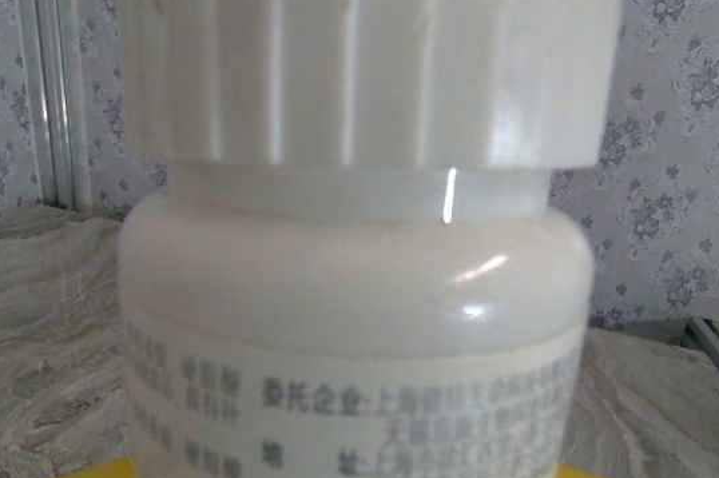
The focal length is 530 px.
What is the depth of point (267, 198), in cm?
4.7
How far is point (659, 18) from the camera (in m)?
0.450
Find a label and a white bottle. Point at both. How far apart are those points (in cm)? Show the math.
Label: pixel (297, 471), depth ≈ 4.6 cm
White bottle: pixel (357, 283), depth ≈ 4.4 cm
Difference across the image ≈ 1.7 cm
Depth difference = 4.6 − 4.4 = 0.2 cm
Straight-line distance = √(difference across the image² + depth difference²) = √(1.7² + 0.2²) = 1.7 cm
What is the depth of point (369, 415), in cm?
4.4
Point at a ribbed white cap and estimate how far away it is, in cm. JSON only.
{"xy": [292, 58], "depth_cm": 4.3}
